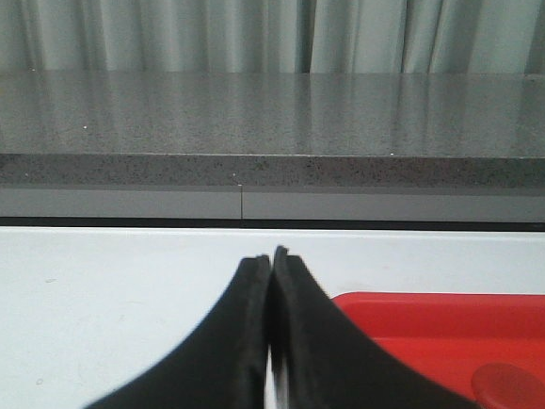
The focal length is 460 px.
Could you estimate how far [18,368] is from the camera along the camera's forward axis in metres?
0.36

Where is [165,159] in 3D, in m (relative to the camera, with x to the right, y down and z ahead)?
(-0.125, -0.052, 0.537)

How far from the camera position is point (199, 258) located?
20.11 inches

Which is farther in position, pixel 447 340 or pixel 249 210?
pixel 249 210

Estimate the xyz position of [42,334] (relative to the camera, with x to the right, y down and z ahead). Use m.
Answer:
(-0.194, 0.109, 0.398)

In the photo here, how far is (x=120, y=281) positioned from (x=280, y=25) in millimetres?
808

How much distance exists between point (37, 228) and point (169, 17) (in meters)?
0.68

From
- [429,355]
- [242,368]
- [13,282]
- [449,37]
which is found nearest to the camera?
[242,368]

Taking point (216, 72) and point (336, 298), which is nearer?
point (336, 298)

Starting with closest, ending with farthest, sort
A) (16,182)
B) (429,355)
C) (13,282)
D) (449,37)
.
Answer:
(429,355) → (13,282) → (16,182) → (449,37)

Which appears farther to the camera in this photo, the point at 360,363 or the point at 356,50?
the point at 356,50

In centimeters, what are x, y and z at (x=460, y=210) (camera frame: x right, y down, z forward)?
(22.8, 0.7, 56.4)

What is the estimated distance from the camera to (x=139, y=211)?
57.8cm

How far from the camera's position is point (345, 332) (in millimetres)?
83

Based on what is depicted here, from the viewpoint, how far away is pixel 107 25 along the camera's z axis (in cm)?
108.7

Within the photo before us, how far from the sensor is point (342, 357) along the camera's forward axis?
7.4 cm

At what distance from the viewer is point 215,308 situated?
0.308 feet

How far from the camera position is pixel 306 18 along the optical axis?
108.6 centimetres

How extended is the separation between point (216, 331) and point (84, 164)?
509 millimetres

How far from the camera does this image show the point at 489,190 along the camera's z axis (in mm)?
544

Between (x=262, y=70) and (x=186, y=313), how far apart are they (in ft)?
2.76

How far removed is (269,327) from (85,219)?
1.750 feet

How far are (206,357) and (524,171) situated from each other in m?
0.54
